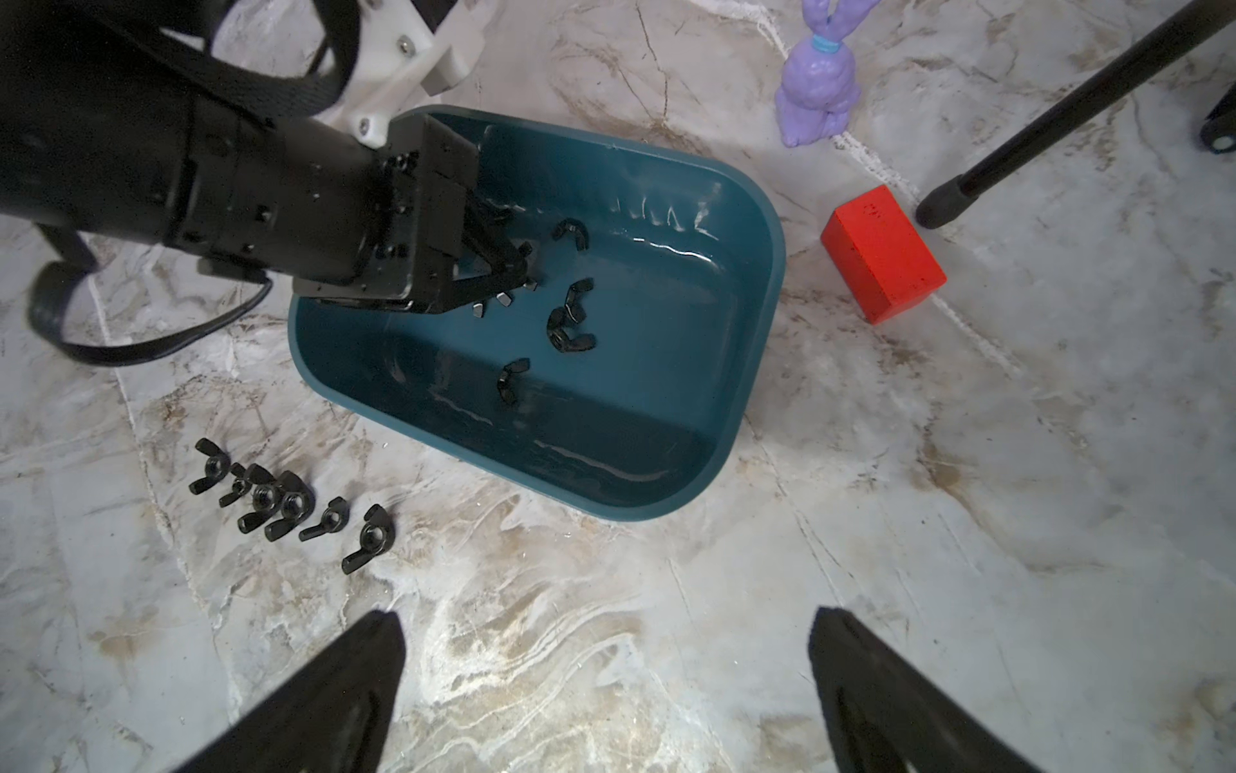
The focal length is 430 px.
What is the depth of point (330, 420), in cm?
29.4
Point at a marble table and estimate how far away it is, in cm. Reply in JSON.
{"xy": [870, 535], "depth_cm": 22.0}
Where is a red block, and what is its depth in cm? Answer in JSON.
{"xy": [882, 255], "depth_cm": 21.9}
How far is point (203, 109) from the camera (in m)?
0.121
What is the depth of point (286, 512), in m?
0.279
